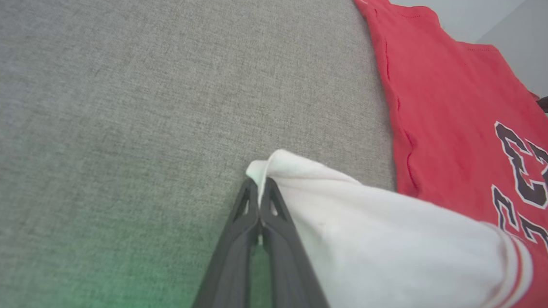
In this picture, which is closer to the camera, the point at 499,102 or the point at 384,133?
the point at 384,133

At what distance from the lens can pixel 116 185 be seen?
0.089 metres

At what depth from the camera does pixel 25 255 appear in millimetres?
72

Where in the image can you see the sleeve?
(379,253)

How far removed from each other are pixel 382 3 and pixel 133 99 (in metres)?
0.253

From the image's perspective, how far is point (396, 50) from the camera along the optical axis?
7.72 inches

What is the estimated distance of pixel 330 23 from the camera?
0.193 meters

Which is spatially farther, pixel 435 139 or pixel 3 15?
pixel 435 139

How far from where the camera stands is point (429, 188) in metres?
0.140

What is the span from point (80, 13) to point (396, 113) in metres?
0.191

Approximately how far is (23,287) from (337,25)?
236mm

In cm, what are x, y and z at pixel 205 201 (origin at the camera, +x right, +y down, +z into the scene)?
(-2.9, 2.0, 9.9)

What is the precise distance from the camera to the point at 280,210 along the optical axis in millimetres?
84

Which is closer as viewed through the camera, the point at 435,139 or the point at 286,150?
the point at 286,150

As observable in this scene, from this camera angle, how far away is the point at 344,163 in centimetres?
13.0

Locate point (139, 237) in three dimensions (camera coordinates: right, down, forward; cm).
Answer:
(-5.0, 3.1, 8.6)

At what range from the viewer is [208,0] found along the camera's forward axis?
5.98 inches
